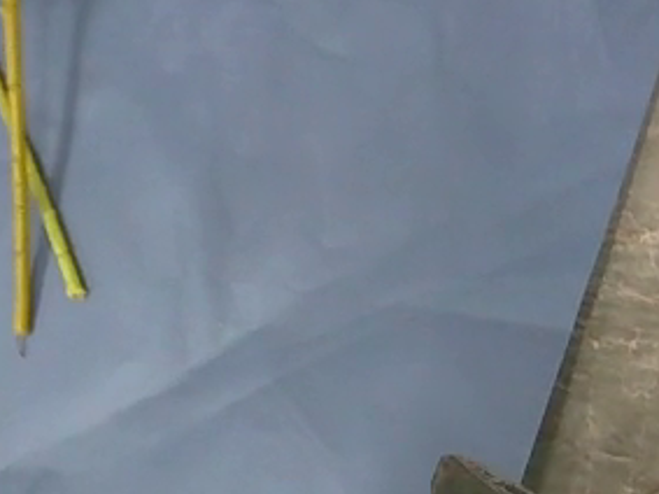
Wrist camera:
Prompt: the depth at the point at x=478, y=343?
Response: It's 30.2 cm away.

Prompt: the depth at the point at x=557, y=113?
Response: It's 31.3 cm away.

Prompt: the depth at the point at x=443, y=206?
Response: It's 31.5 cm away.

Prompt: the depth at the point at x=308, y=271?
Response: It's 32.0 cm away.

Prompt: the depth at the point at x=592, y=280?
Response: It's 30.6 cm away.

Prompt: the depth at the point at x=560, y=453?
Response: It's 29.8 cm away.

